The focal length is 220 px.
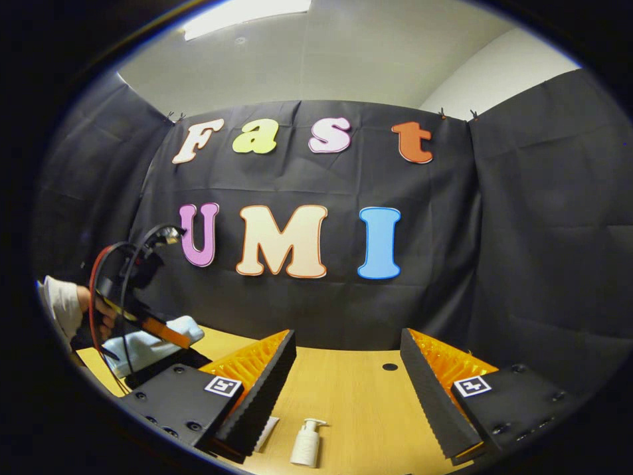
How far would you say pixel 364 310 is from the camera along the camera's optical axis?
814 millimetres

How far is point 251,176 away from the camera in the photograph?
971 mm

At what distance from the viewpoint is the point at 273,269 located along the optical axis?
0.876 m

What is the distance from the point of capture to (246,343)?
0.794 m

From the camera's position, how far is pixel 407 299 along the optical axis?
0.787 m

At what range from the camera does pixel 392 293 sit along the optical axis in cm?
80.3

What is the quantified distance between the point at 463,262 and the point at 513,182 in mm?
476

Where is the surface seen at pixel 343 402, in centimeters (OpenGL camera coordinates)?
(4.9, -53.3, -42.8)

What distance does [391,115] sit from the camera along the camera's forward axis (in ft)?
3.227

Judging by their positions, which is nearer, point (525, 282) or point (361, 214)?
point (525, 282)

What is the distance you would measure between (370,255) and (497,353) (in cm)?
75.4

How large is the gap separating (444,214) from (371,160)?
1.464ft

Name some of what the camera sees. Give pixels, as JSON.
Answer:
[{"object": "suitcase", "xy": [146, 344]}, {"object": "pump bottle", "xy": [308, 444]}]

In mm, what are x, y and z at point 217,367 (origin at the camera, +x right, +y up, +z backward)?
(-59, -78, -87)

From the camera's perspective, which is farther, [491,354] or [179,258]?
[179,258]

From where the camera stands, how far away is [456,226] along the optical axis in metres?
0.802

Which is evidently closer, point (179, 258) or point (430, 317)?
point (430, 317)

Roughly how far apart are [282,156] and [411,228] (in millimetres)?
732
